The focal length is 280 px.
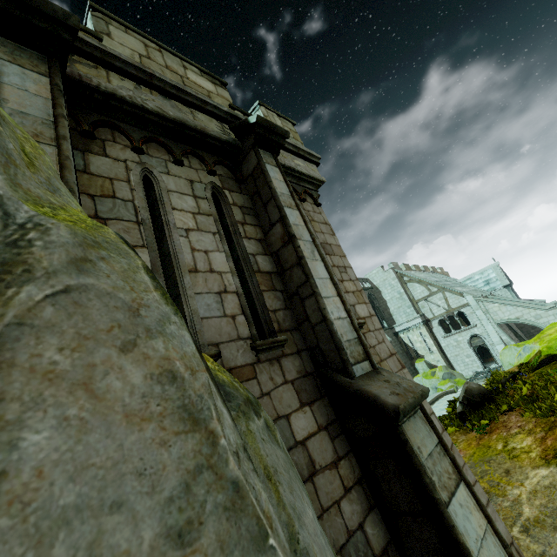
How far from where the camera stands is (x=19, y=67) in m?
2.51

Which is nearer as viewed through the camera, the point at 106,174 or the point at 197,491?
the point at 197,491

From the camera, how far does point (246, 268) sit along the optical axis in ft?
12.4

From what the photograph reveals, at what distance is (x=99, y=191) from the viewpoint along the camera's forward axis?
9.62 ft

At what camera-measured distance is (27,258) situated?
73 cm

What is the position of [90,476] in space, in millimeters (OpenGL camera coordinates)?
(-379, -401, -563)

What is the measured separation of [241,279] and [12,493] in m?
3.33

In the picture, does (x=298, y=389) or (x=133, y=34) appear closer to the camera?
(x=298, y=389)

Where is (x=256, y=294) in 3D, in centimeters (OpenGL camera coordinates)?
(-29, -21, -364)

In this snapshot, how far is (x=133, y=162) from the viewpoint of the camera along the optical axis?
3.43m

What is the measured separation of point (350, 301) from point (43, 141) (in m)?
4.49

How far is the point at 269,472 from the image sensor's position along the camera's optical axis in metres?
1.47

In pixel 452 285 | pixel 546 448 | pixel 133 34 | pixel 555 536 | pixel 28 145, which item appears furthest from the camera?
pixel 452 285

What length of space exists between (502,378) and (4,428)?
15341mm

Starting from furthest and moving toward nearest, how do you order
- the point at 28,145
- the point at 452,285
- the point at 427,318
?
the point at 452,285
the point at 427,318
the point at 28,145

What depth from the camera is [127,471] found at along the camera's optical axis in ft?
1.99

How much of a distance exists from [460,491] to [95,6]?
782cm

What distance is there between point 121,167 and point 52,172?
2372mm

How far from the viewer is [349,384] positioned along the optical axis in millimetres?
3148

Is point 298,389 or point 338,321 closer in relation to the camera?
point 298,389

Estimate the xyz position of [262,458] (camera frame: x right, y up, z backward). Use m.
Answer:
(-0.09, -0.97, -1.50)

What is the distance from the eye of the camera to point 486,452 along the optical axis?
29.9ft

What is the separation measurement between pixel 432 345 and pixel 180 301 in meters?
32.6
